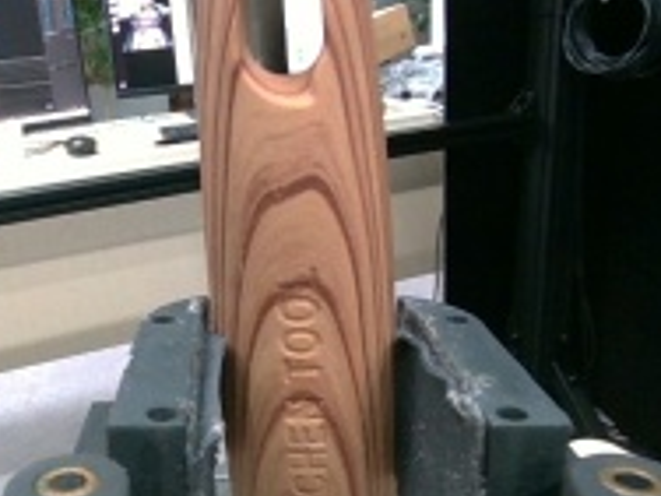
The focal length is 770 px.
Work out which of the wooden handle at pixel (304, 321) and the surface at (149, 36) is closer to the camera. Answer in a sentence. -> Of the wooden handle at pixel (304, 321) and the surface at (149, 36), the one in front from the camera's view is the wooden handle at pixel (304, 321).
What distance is the surface at (335, 367) from the camera at? Answer in a sentence. -> The camera's distance to the surface at (335, 367) comes out to 0.10 m.
Work out how far the surface at (325, 469) is from the camera's viewpoint. Answer in a sentence. -> The camera's distance to the surface at (325, 469) comes out to 0.10 m.
Let me know the depth of the surface at (121, 114). Answer in a sentence. -> From the lens, the surface at (121, 114) is about 2.13 m away.
